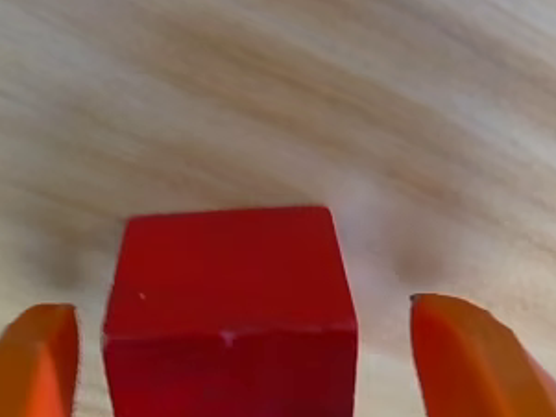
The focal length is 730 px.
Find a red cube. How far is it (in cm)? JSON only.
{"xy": [229, 357], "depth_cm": 10.9}
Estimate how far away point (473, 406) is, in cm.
11.4
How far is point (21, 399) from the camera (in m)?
0.109
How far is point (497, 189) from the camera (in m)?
0.141
